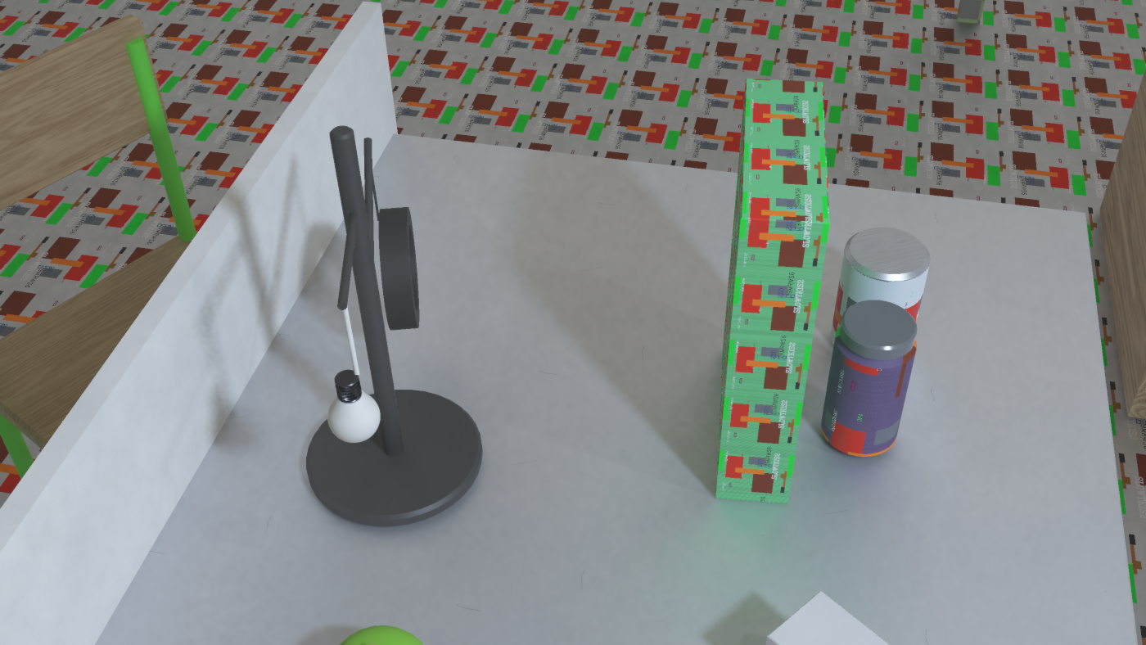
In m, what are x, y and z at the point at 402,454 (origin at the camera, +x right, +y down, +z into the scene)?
(-0.144, 0.112, 1.073)

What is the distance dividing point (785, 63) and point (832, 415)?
2.411 metres

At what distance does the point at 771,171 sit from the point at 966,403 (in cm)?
36.0

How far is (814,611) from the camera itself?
87.6cm

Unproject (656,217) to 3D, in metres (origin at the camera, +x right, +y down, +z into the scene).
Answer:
(0.088, -0.111, 1.334)

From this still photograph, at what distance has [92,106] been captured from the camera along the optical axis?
72.05 inches

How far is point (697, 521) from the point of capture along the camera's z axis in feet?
3.384

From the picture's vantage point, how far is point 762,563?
3.279 feet

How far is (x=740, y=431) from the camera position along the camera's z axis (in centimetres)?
99.2

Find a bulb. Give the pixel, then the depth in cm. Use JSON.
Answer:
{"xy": [352, 410], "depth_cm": 86.5}

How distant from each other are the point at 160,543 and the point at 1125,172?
7.364 feet

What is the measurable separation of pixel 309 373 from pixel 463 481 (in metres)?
0.211

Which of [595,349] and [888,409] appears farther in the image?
[595,349]

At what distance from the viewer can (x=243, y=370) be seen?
45.17 inches

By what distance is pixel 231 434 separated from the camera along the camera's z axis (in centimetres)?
111.3

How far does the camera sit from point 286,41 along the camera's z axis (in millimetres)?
3458

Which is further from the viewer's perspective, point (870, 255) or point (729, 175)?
point (729, 175)
